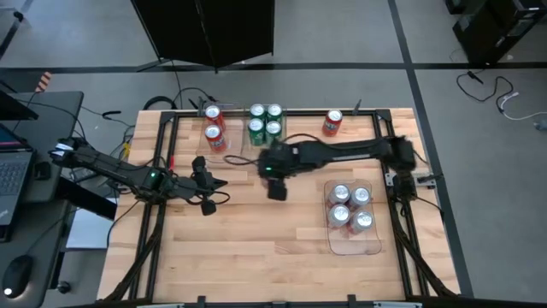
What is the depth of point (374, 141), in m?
0.67
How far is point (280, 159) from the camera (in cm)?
72.7
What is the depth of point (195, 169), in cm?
81.7
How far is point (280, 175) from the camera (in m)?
0.82
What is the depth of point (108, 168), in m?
0.74
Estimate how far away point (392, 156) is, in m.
0.67
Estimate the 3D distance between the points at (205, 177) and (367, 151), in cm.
45.8
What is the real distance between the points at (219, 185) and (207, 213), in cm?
10.3
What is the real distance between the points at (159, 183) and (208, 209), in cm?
16.1
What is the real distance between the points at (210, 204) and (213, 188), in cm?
5.4
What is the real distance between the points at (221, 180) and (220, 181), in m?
0.008
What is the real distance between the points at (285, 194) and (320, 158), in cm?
20.5
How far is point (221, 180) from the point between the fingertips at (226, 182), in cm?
2.4
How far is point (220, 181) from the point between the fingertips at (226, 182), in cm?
3.1
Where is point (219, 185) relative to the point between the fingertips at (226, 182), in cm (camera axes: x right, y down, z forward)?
-2.0, 0.5, -3.2
